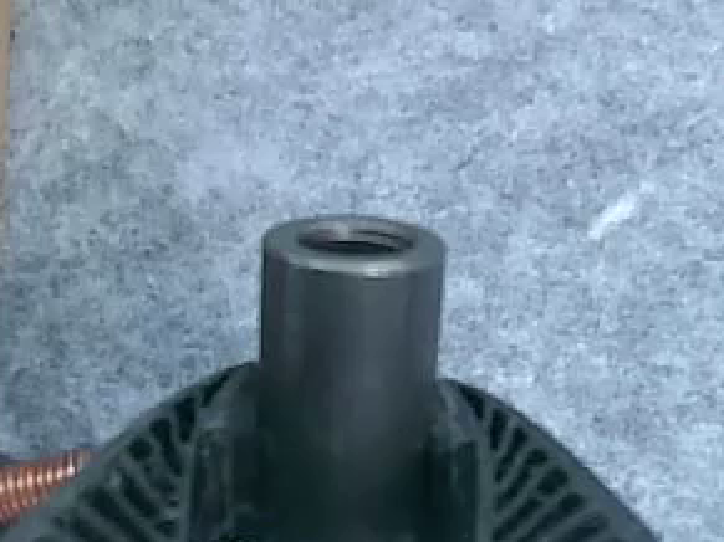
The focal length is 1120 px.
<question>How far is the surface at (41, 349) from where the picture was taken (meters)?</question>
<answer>Approximately 0.19 meters.</answer>
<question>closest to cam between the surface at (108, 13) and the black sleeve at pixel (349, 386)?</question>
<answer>The black sleeve at pixel (349, 386) is nearer the lens.</answer>
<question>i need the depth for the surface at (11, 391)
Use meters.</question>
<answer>0.19 meters.</answer>
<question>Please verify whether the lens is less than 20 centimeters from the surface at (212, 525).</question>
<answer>yes</answer>
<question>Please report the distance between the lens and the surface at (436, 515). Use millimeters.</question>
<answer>Depth: 118 millimeters.</answer>
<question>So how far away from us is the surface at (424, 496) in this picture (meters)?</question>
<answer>It's about 0.12 meters away.</answer>
